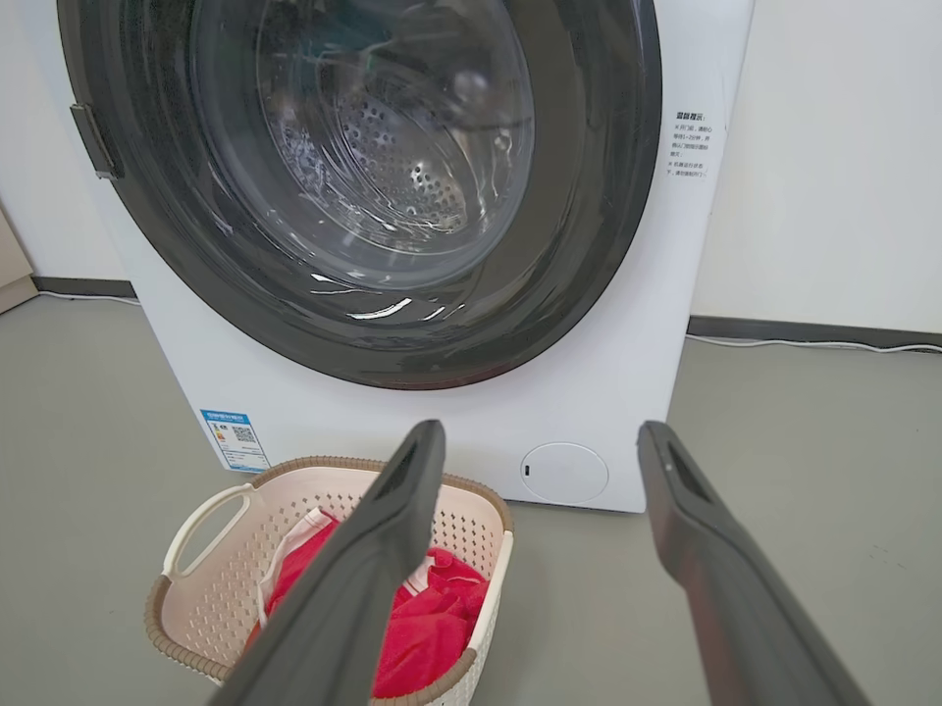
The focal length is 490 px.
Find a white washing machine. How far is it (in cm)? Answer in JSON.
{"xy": [404, 192], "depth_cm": 43.3}
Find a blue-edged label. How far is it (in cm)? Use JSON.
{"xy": [235, 437], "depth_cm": 62.4}
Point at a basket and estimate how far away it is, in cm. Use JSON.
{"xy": [200, 604], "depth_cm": 43.9}
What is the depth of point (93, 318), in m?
1.13
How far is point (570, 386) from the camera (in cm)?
50.5
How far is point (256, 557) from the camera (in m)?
0.51
